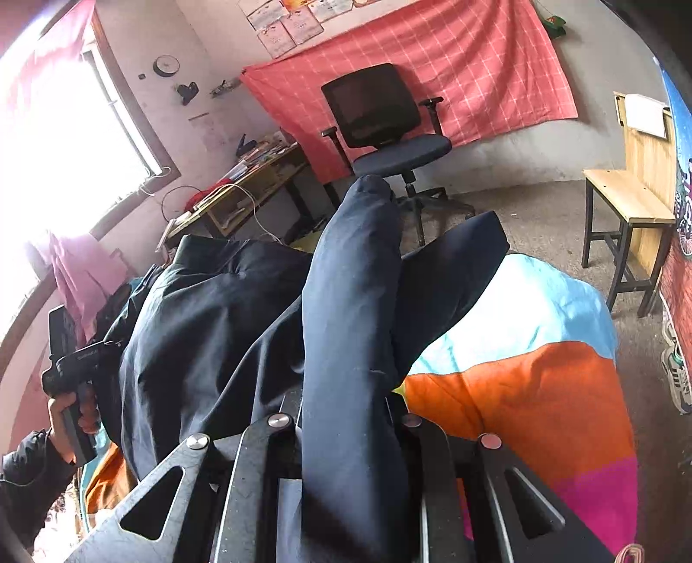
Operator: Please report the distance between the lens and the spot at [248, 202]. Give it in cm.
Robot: About 109.8 cm.
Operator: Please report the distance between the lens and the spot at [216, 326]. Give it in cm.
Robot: About 15.5 cm.
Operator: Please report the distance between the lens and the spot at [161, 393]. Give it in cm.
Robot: About 13.9 cm.
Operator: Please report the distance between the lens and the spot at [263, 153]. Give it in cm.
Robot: About 134.2 cm.
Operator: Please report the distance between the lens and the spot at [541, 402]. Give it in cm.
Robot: About 22.8 cm.
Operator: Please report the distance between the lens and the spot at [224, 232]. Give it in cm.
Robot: About 96.5 cm.
